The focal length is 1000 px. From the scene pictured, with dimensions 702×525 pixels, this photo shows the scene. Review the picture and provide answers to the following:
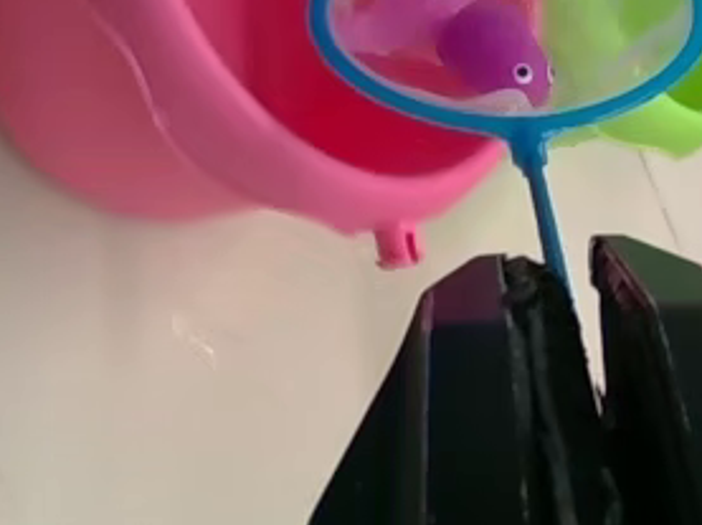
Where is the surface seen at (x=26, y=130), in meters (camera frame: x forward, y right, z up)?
(0.234, -0.072, 0.030)

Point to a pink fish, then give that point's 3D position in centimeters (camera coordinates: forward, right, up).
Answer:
(495, 49), at (17.8, 2.7, 3.9)

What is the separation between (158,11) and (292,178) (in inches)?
1.48

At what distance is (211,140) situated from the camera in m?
0.181

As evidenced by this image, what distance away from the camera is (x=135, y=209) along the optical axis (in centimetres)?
24.7

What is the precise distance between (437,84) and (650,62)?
40 mm

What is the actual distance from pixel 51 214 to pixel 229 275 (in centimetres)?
4.8

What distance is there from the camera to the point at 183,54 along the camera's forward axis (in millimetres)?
175

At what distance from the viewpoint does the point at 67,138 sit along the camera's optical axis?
23.1 centimetres

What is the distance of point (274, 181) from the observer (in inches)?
7.32

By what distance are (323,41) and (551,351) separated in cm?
10.4

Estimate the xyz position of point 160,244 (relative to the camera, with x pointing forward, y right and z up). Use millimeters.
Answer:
(256, -46, 5)

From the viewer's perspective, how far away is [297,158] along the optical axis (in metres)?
0.185

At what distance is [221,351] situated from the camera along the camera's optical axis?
263 mm

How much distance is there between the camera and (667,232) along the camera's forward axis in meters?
0.409
